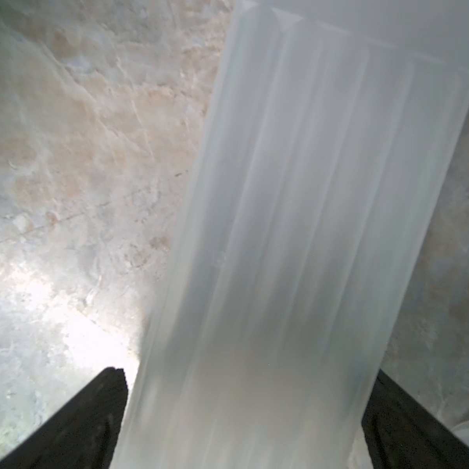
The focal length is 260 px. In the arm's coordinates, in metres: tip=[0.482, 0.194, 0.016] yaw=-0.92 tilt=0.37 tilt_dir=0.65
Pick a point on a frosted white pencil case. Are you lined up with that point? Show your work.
Frosted white pencil case: at (322, 162)
Going straight down, the gripper lands at: (233, 362)
Error right in the picture ≈ 0.033 m
Error up in the picture ≈ 0.074 m
Picture right, in the arm's axes = (cos(yaw), sin(yaw)) = (cos(-0.92), sin(-0.92)) = (0.606, -0.796)
Picture up, in the arm's axes = (-sin(yaw), cos(yaw)) = (0.796, 0.606)
Move = error right · picture right + error up · picture up = 0.033 · (0.606, -0.796) + 0.074 · (0.796, 0.606) = (0.079, 0.019) m
New position = tip + move = (0.482, 0.194) + (0.079, 0.019) = (0.561, 0.213) m
Length of the move = √(0.079² + 0.019²) = 0.081 m
Lined up (within 0.02 m)? 0.081 ≥ 0.02, so no
